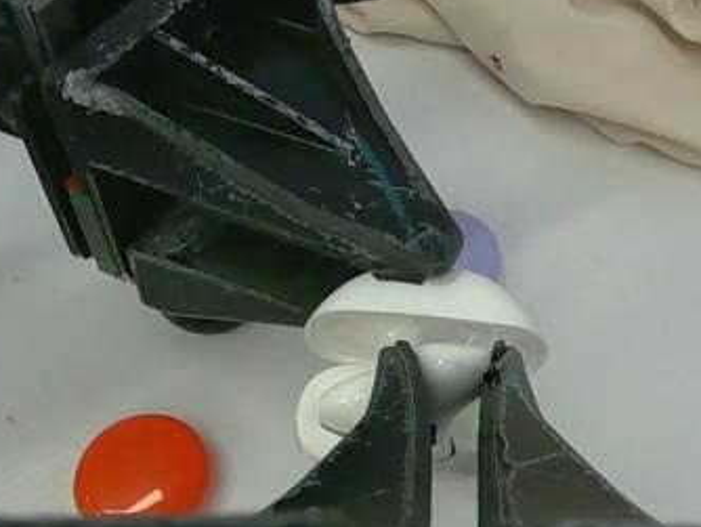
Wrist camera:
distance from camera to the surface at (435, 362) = 5.4 inches
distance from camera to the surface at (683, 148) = 16.0 inches
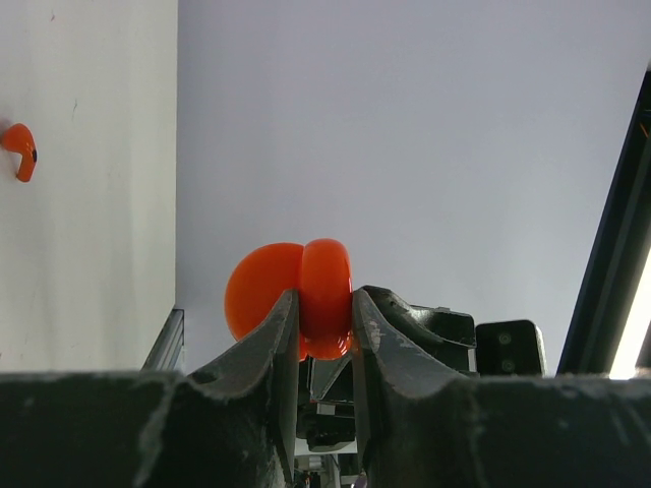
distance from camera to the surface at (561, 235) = 33.8 inches
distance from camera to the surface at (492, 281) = 33.8 inches
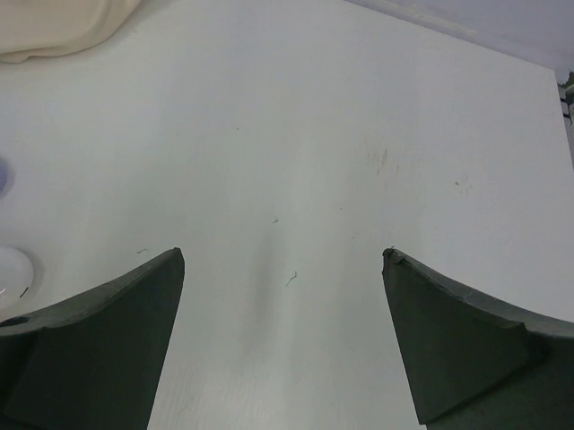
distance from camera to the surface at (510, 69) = 20.0 inches
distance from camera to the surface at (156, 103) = 14.0 inches
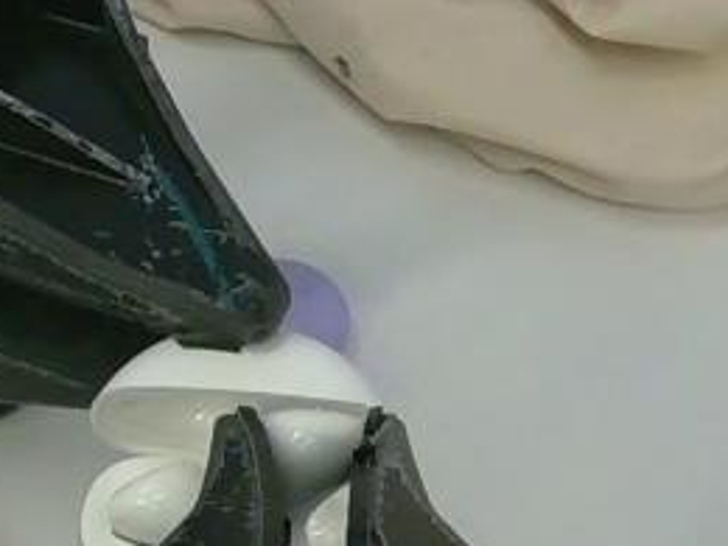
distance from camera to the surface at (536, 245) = 17.1 inches
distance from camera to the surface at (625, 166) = 17.0 inches
